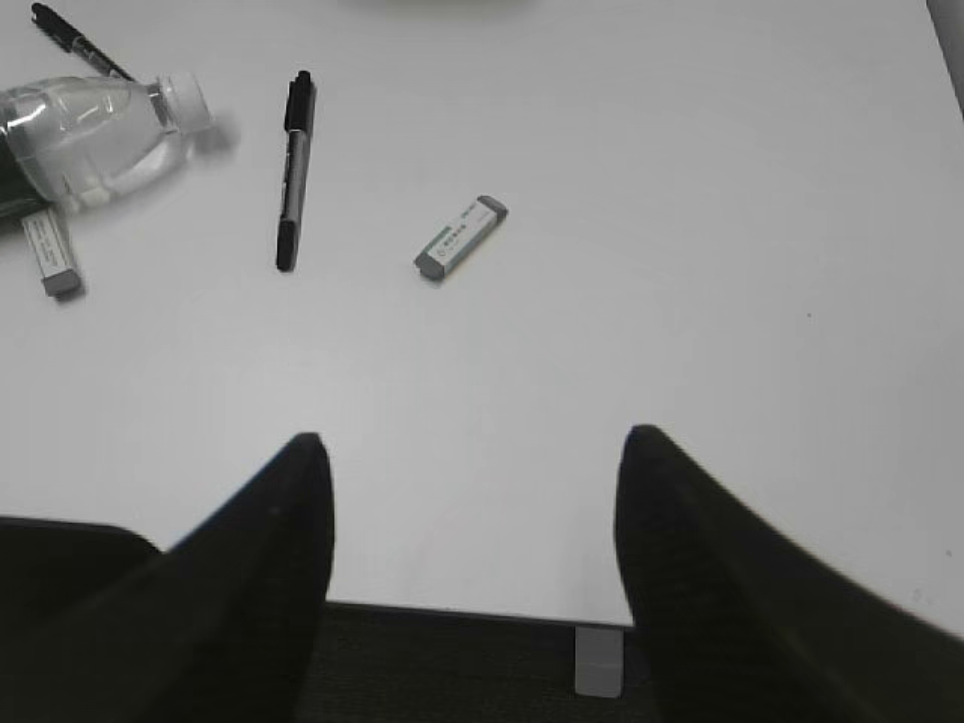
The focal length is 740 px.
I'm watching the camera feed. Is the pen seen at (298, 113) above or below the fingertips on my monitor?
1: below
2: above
2
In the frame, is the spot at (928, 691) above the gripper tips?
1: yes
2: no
2
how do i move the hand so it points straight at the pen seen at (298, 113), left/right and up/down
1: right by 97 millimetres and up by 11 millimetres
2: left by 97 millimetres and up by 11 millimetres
2
